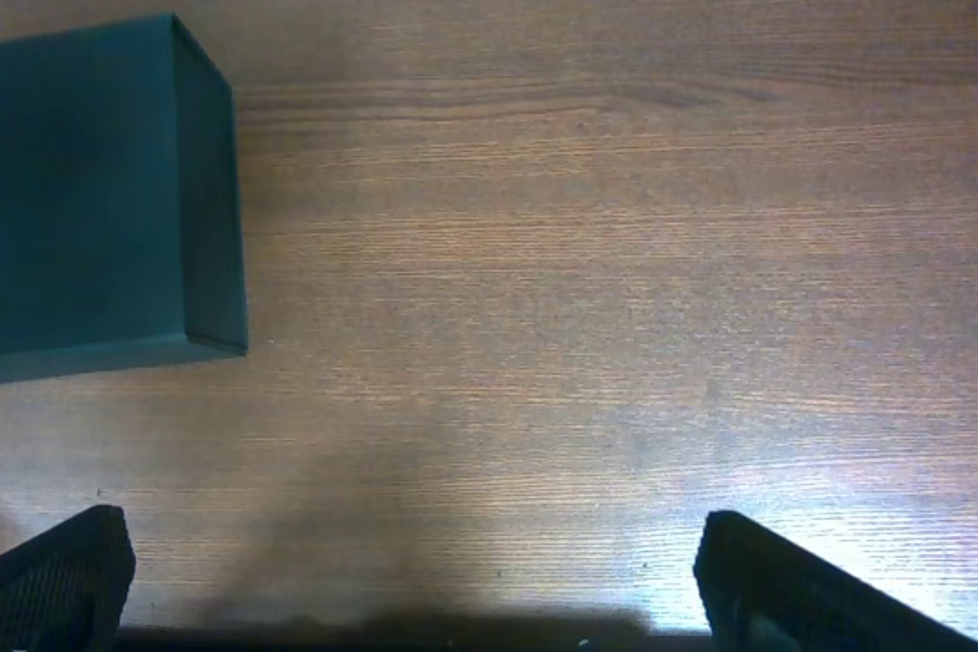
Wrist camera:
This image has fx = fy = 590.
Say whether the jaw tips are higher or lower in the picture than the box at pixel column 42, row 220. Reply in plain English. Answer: In the picture, the jaw tips appear lower than the box at pixel column 42, row 220.
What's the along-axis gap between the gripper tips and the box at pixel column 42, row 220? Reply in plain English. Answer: Still 0.233 meters.
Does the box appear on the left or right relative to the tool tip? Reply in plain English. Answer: Confirmed: left.
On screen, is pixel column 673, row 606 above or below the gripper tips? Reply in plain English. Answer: Pixel column 673, row 606 appears below the gripper tips in the picture.
